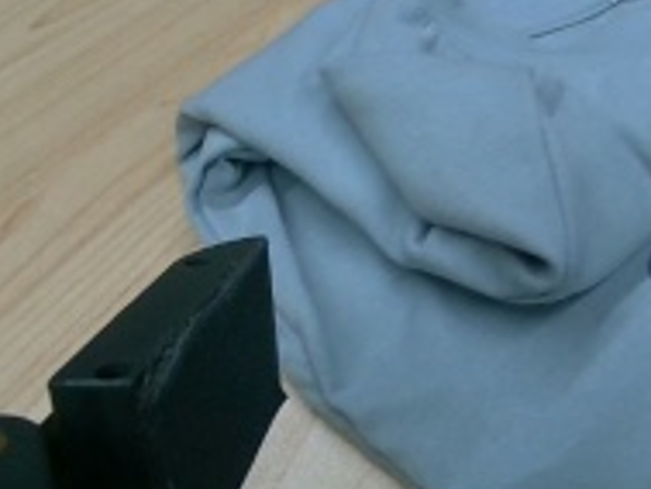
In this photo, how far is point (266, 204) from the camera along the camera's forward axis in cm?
19.4

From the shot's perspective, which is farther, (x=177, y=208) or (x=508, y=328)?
(x=177, y=208)

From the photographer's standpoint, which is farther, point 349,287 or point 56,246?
point 56,246

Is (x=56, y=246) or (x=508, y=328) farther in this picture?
(x=56, y=246)

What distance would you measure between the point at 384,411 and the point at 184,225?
0.256 feet

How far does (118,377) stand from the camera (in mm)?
76

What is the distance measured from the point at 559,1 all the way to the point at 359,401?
0.132m

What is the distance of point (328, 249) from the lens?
0.185 m

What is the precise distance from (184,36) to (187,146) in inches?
2.23

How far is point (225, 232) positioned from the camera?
7.50 inches

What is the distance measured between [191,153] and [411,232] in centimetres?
7.2

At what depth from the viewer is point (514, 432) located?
15.0cm

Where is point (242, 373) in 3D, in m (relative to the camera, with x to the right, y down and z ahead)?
(-0.010, 0.016, 0.094)

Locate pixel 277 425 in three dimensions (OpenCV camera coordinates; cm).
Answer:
(-1.0, 4.0, 16.6)

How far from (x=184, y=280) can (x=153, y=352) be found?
1.8cm

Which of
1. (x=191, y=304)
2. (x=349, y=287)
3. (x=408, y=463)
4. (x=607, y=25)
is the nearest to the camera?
(x=191, y=304)

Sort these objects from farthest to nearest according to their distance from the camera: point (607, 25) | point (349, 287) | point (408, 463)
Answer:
point (607, 25), point (349, 287), point (408, 463)

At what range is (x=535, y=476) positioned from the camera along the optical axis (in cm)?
14.4

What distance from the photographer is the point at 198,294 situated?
0.294 ft

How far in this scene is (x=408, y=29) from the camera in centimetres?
18.6

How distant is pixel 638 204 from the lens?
0.161 metres

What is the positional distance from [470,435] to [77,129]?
0.147 m

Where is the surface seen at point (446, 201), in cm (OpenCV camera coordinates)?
(2.6, -0.9, 15.7)
